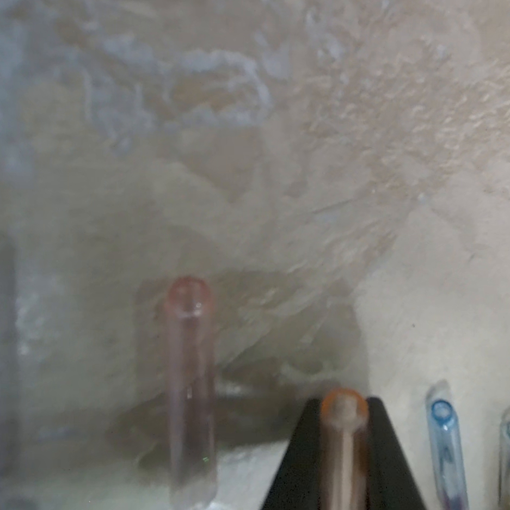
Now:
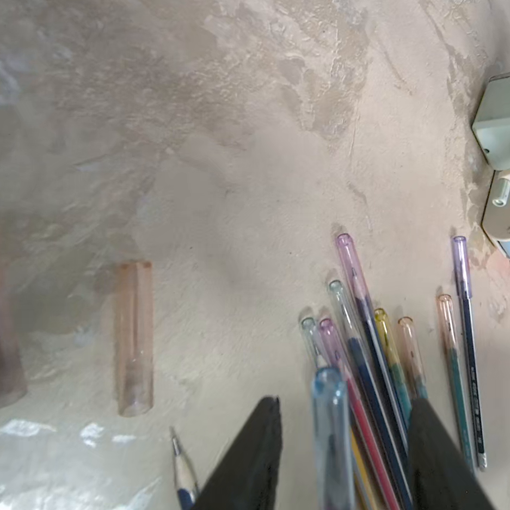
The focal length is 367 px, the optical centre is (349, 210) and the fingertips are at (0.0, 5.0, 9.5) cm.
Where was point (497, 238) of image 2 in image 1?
out of view
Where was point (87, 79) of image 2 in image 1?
[351, 90]
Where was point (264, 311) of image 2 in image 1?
[469, 405]
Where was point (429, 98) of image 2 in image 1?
out of view
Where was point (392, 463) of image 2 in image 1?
out of view
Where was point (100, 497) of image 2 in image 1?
out of view
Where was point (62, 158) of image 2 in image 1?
[300, 203]
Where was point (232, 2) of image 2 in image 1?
out of view
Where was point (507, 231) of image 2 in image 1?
out of view
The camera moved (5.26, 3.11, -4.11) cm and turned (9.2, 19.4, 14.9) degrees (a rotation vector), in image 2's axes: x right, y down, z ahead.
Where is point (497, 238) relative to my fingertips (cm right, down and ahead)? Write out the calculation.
Match in image 1: out of view, so can't triangulate
Estimated depth ~ 29.8 cm
Right of the camera = (x - centre x) * depth / focal length = (497 - 349) * 29.8 / 367 = 12.0 cm
Down from the camera = (y - centre y) * depth / focal length = (238 - 210) * 29.8 / 367 = 2.3 cm
Offset = (right, down, depth) - fingertips = (12.0, 2.3, 29.8) - (0.0, 5.0, 9.5) = (12.0, -2.7, 20.3) cm
If I closed now, would that point be between the fingertips? no
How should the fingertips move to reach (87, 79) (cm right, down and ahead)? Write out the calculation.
Match in image 1: (351, 90)
Lens distortion: small
With the camera's turn undone = (351, 90) rotated by (-9.2, -19.4, -14.9) degrees = (200, 167)
Disparity in x = 200 - 87 = 113 px
Pixels from centre = 200 - 349 = -149 px
Depth = (focal length * move right - pixels from centre * move ahead) / disparity = (367 * 5.26 - (-149) * (-4.11)) / 113 = (1930.42 - 612.39) / 113 = 1318.03 / 113 = 11.7 cm
Right of the camera ~ -8.3 cm
Down from the camera ~ -3.9 cm
Offset = (right, down, depth) - fingertips = (-8.3, -3.9, 11.7) - (0.0, 5.0, 9.5) = (-8.3, -8.9, 2.2) cm
If I closed now, would that point be between the fingertips? no
